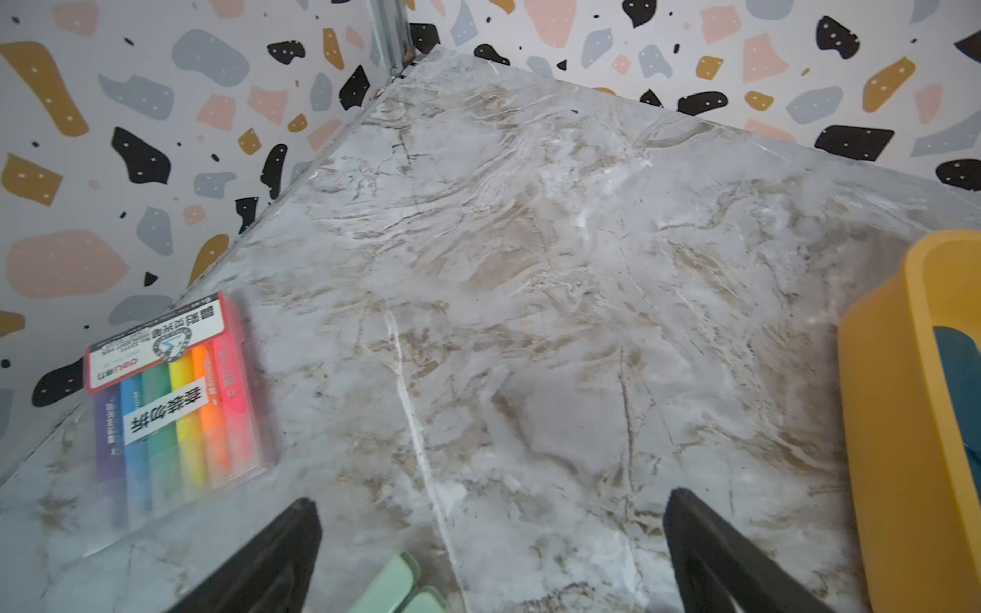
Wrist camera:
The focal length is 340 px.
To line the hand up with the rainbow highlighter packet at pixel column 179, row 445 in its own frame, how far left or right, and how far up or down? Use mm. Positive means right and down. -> (-190, 74)
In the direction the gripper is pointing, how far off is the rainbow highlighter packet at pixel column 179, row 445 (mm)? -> 95
